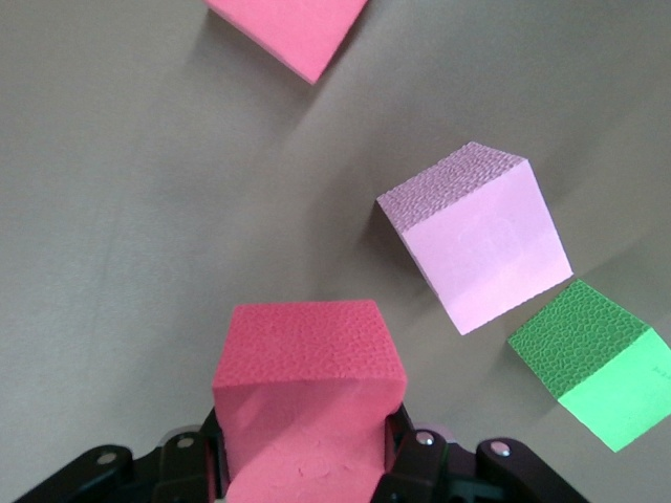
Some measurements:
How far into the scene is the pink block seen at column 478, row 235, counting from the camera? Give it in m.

Roughly 0.175 metres.

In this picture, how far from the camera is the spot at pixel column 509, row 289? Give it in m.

Roughly 0.187 metres.

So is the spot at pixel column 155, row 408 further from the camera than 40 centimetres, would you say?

No.

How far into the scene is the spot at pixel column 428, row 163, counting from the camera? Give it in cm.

Roughly 22.2 centimetres.

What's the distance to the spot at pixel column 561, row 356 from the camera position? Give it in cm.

Roughly 23.0 centimetres.

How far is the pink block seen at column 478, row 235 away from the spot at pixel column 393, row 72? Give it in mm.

Roughly 94 millimetres.

